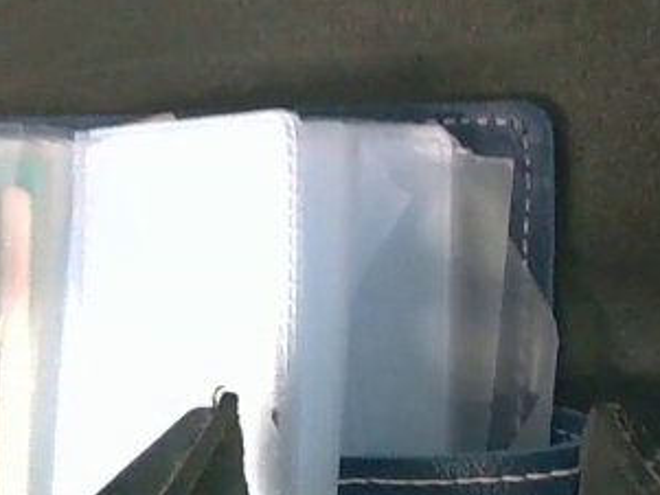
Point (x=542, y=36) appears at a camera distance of 11.8 cm.
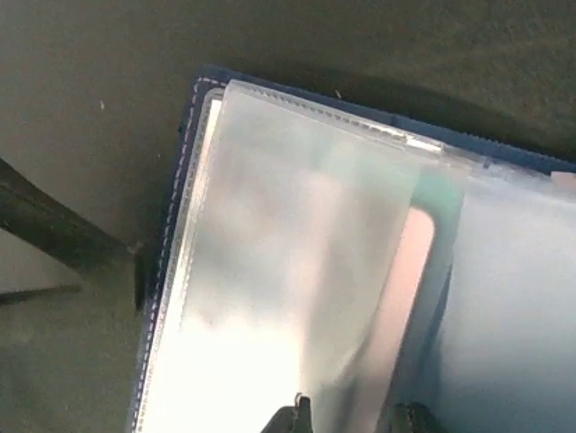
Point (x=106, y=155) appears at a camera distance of 16.7 cm.
